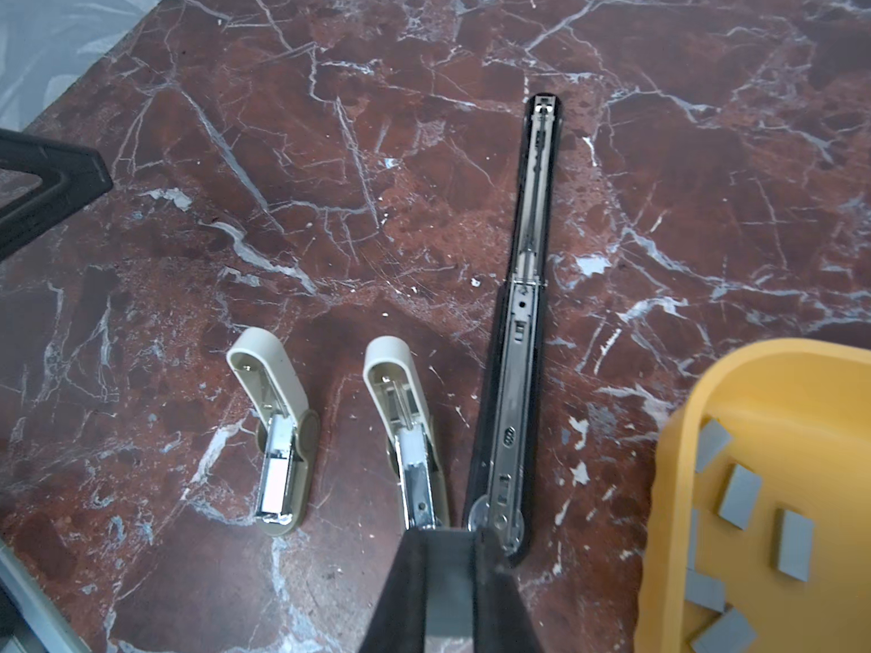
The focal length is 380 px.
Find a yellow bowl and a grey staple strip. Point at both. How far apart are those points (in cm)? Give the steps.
Yellow bowl: at (867, 435), depth ≈ 18.3 cm
Grey staple strip: at (739, 499), depth ≈ 19.1 cm
Offset across the image ≈ 6.4 cm
Depth offset = 19.1 − 18.3 = 0.8 cm
Distance = √(offset across the image² + depth offset²) = √(6.4² + 0.8²) = 6.4 cm
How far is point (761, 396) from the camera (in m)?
0.20
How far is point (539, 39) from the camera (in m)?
0.33
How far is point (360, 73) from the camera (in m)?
0.35
